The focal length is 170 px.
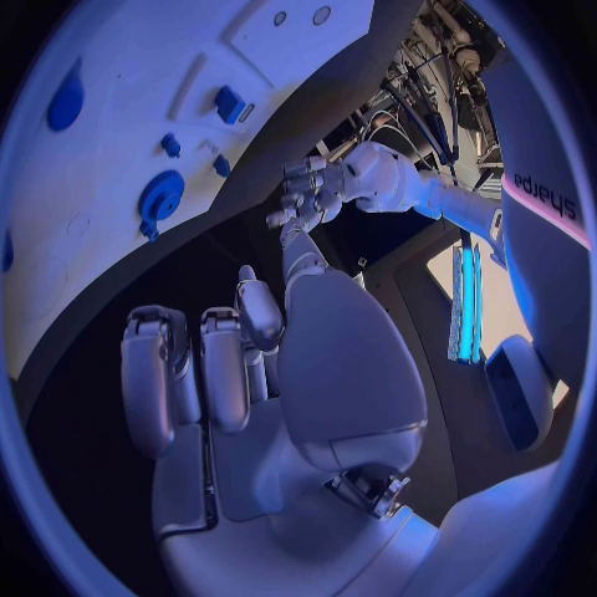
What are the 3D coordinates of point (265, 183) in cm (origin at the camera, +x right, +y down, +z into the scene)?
(-9.7, -31.8, 52.6)

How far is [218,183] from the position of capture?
0.264 metres

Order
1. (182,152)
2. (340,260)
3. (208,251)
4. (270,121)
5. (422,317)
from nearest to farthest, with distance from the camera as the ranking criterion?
1. (182,152)
2. (270,121)
3. (208,251)
4. (422,317)
5. (340,260)

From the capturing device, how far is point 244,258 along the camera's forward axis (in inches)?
35.49

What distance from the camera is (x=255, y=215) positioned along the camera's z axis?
3.706 ft

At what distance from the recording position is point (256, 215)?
114.1 cm

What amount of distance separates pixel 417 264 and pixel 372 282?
787 millimetres

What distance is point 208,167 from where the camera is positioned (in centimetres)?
19.7

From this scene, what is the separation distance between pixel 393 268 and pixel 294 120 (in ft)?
9.110

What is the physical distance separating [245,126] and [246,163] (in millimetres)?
133

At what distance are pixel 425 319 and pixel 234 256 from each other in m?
2.009

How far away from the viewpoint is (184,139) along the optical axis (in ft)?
0.395

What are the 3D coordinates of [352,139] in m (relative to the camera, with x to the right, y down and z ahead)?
(0.498, -1.068, 1.124)

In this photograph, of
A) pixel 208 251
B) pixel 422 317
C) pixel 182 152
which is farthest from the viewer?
pixel 422 317

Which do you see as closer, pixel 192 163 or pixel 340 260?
pixel 192 163

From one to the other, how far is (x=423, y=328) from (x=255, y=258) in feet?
6.015

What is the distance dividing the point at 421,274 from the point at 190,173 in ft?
8.727

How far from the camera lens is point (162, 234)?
232 mm

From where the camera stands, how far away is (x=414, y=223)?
7.862ft

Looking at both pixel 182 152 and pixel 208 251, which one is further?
pixel 208 251

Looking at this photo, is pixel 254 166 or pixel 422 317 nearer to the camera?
pixel 254 166

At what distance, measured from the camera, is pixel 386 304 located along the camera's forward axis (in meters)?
2.170

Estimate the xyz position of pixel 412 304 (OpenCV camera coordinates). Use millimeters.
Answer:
(1523, 64, 1836)
